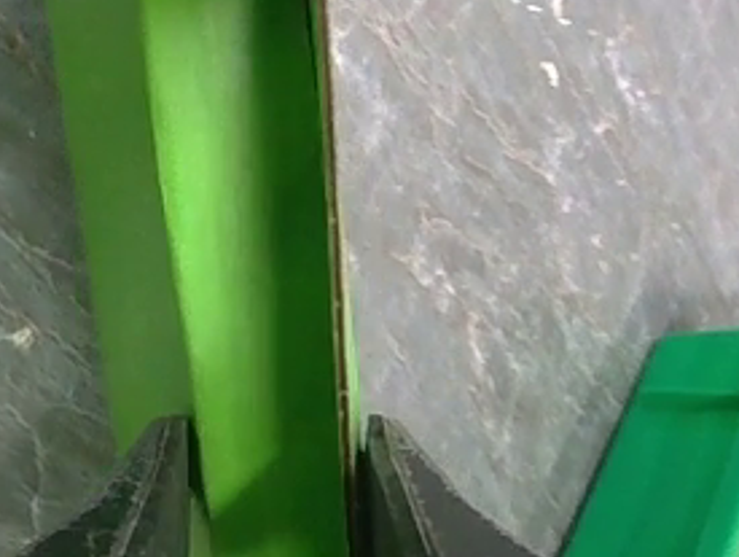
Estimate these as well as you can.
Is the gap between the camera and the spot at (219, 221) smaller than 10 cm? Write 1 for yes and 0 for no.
0
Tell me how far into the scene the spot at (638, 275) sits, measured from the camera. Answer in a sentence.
In this image, the depth of the spot at (638, 275) is roughly 0.425 m.
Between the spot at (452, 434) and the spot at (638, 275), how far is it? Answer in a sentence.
The 3D distance between the spot at (638, 275) and the spot at (452, 434) comes to 0.146 m.
